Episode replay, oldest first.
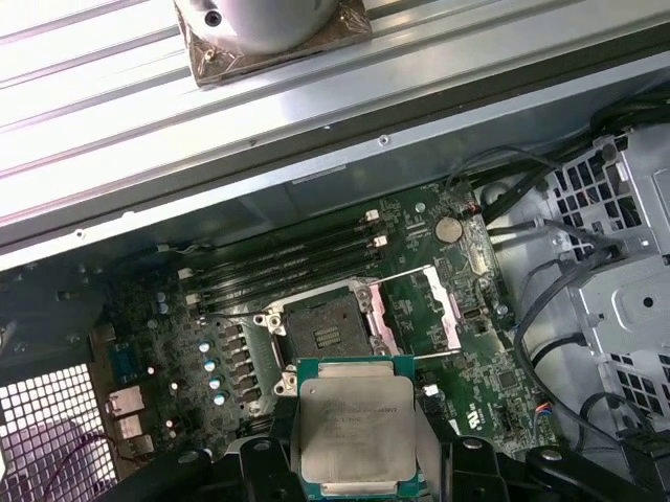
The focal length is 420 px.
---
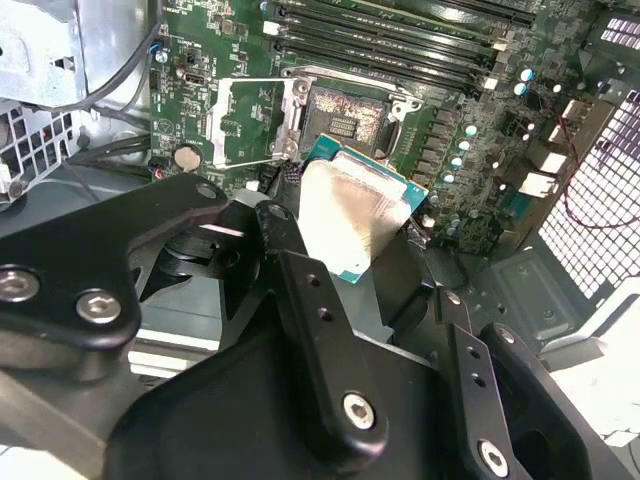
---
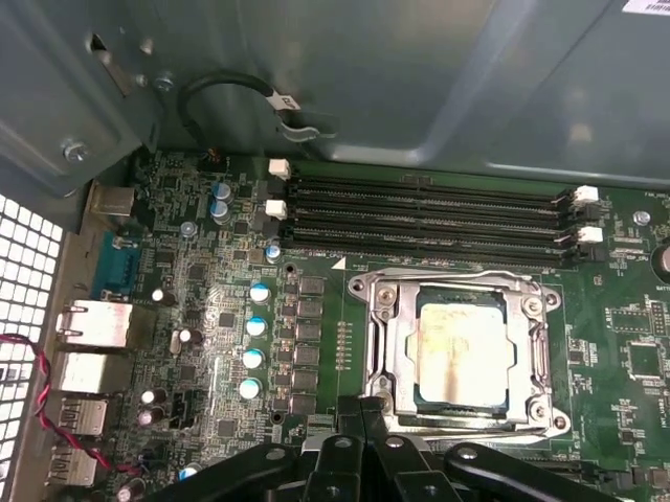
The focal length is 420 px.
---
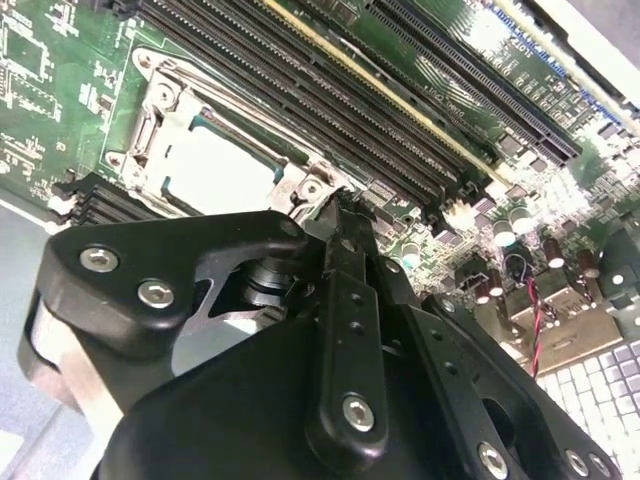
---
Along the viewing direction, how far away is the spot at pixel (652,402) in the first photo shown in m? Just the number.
0.289

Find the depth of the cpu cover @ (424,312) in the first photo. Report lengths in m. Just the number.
0.320

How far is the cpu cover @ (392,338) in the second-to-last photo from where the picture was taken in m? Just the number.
0.185

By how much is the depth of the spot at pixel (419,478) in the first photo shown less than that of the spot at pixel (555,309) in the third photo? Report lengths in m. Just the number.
0.046

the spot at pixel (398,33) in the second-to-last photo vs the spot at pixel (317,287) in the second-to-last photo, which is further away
spot at pixel (317,287) in the second-to-last photo

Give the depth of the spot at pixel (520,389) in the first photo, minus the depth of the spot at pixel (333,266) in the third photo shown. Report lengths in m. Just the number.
0.117

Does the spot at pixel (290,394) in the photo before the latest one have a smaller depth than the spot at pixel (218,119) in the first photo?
yes

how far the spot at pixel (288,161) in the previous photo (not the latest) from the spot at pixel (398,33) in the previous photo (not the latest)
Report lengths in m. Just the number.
0.088

